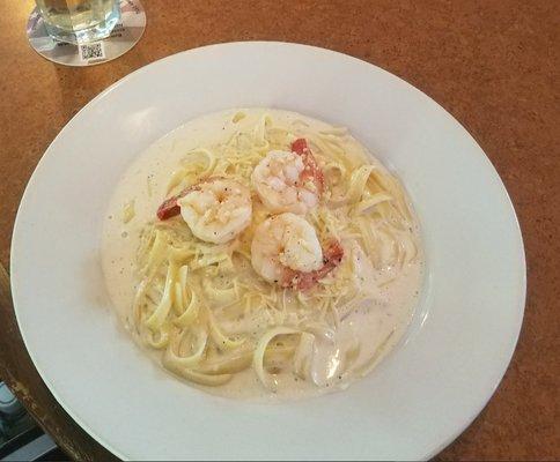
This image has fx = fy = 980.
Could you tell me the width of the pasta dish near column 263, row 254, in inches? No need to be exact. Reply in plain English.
For the pasta dish near column 263, row 254, the width is 7 inches.
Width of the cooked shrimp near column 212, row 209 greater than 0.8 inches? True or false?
true
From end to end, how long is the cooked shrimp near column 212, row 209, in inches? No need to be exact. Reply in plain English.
The maximum extent of the cooked shrimp near column 212, row 209 is roughly 2 inches.
